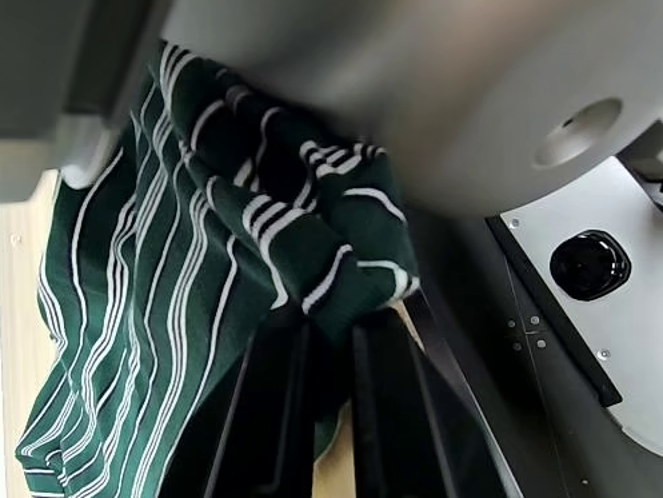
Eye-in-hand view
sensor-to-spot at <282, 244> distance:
0.08 m.
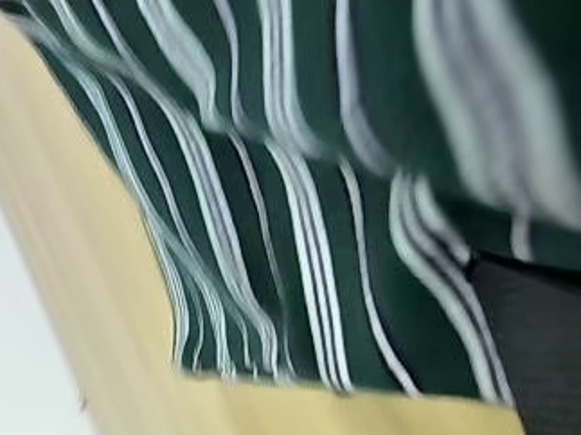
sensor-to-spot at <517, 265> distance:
0.09 m.
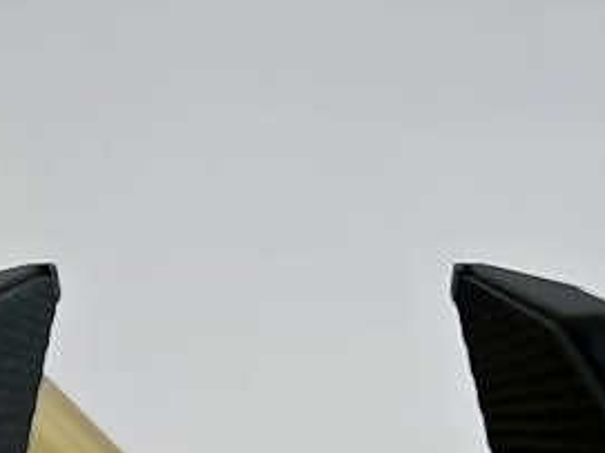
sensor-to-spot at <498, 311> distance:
0.09 m.
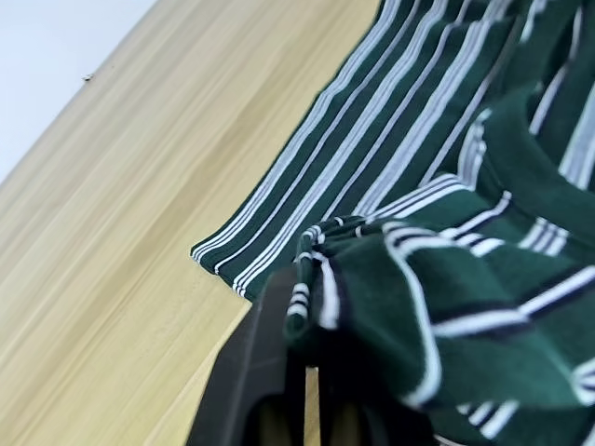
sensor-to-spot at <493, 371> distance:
0.07 m.
